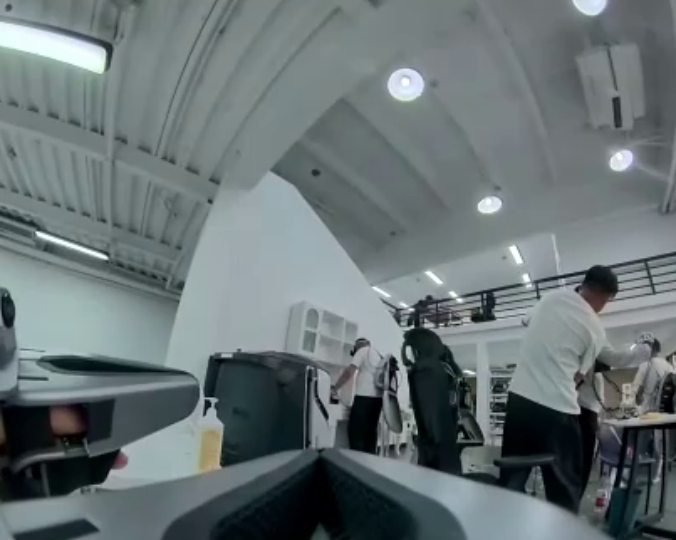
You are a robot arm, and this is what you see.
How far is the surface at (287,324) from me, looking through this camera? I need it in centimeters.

296.2

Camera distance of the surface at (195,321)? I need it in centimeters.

149.9

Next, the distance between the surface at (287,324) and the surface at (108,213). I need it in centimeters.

254.5

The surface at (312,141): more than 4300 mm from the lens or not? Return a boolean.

True

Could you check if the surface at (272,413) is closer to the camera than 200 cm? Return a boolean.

True

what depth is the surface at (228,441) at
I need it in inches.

42.1

